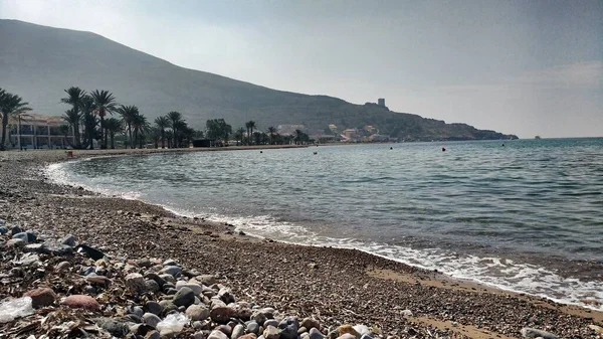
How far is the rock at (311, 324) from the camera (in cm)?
425.8
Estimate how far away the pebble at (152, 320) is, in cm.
375.0
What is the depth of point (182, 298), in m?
4.457
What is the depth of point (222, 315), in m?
4.203
